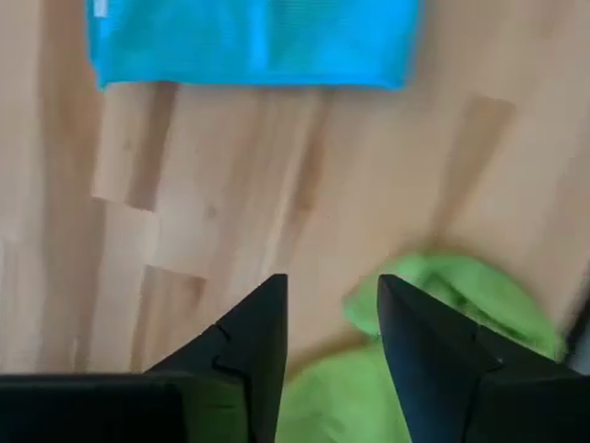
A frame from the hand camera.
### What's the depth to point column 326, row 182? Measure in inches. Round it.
The camera is 11 inches from point column 326, row 182.

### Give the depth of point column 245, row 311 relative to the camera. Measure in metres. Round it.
Around 0.08 metres.

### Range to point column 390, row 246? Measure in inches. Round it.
Its depth is about 11 inches.

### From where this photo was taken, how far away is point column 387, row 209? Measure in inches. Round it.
Maybe 11 inches.

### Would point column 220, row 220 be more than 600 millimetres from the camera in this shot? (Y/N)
N

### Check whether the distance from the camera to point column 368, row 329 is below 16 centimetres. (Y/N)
N

